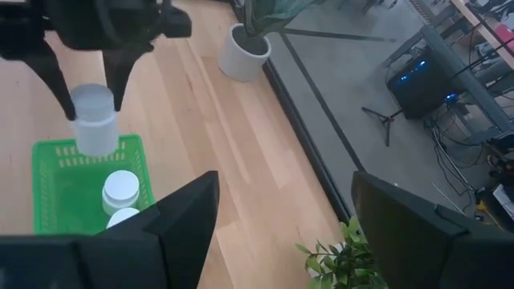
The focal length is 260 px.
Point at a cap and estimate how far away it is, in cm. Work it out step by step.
Position in the image: (93, 103)
Endpoints: (90, 83), (94, 121)
Size in the image = √((94 − 90)² + (121 − 83)²) = 38 px
Actual size ≈ 3.8 cm
Depth = focal length × actual size / size in the image = 260 × 3.8 / 38 = 26.0 cm
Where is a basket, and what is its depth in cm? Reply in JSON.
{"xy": [65, 189], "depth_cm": 32.9}
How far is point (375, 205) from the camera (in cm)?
8.7
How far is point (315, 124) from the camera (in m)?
2.054
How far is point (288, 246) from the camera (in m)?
0.436
